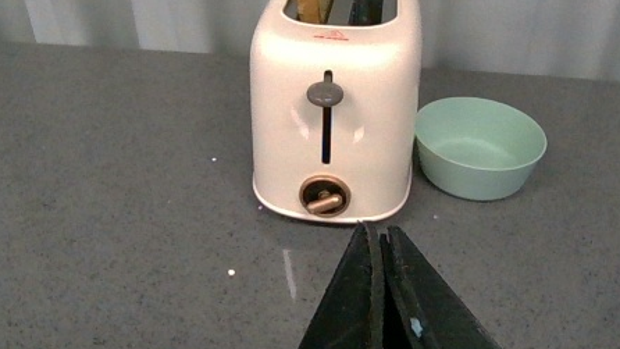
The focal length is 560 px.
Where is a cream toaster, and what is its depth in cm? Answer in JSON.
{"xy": [332, 84], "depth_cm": 36.2}
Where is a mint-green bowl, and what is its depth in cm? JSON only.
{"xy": [481, 146], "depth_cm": 55.6}
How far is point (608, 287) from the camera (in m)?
0.409
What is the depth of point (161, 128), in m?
0.587
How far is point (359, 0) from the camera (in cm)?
47.9
